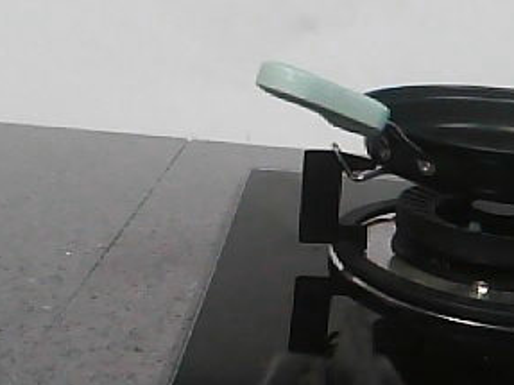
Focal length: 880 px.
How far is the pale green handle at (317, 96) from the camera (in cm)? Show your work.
True span ≈ 5.5 cm
Endpoints: (259, 74), (386, 124)
Span in pixels = √((386 - 259)² + (124 - 74)²) = 136 px
Distance from the camera = focal length × true span / span in pixels = 880 × 5.5 / 136 = 35.6 cm
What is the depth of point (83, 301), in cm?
40.1
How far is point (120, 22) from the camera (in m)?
0.693
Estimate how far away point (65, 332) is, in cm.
37.0
